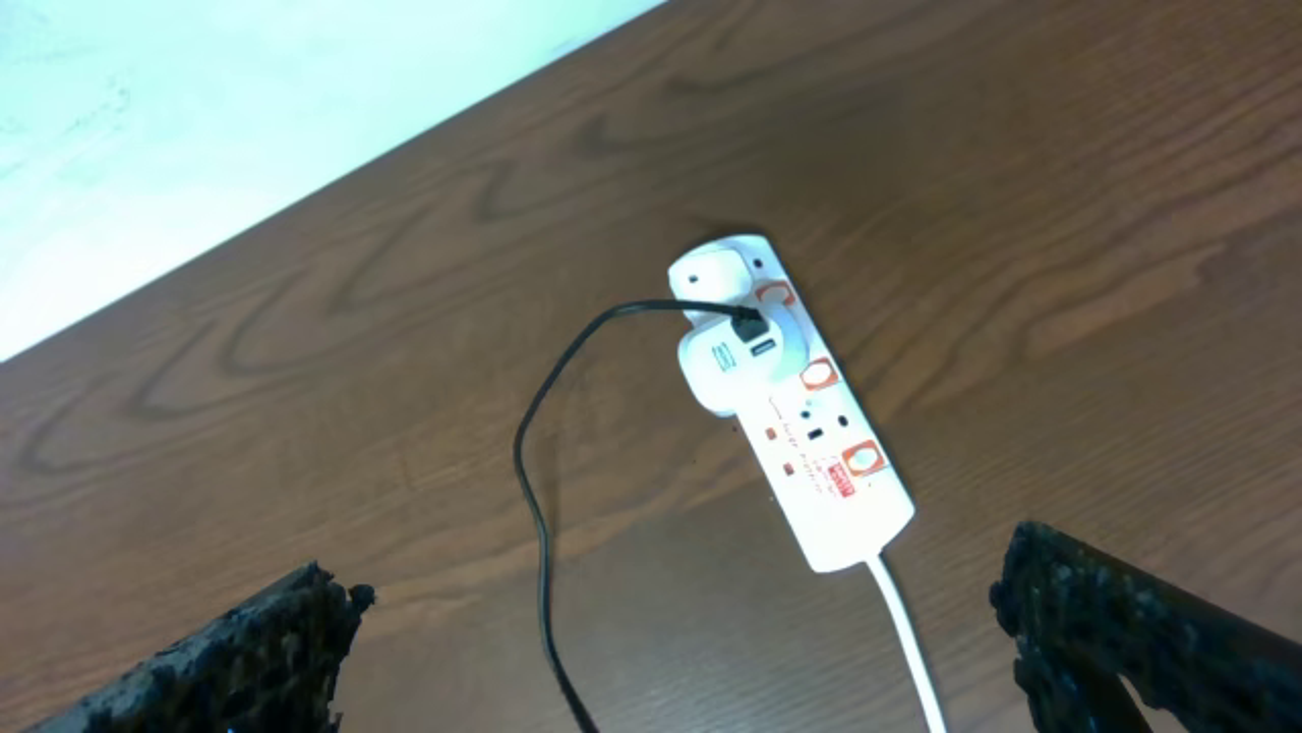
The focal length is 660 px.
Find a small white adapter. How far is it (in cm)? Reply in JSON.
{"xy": [761, 369], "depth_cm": 36.2}
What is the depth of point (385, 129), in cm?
51.7
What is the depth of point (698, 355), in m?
0.370
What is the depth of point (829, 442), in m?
0.375
